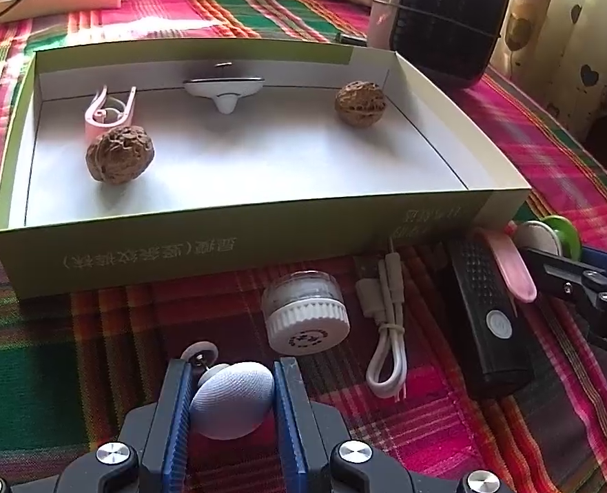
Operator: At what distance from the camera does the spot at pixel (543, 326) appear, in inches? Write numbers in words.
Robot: seven inches
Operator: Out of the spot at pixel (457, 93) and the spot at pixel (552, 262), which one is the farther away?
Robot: the spot at pixel (457, 93)
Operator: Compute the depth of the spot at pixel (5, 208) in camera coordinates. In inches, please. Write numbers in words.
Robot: five inches
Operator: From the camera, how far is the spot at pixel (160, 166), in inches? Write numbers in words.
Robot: seven inches
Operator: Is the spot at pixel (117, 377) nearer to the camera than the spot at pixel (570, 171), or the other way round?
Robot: the spot at pixel (117, 377)
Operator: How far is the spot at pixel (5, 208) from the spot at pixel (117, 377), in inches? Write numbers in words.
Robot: three inches
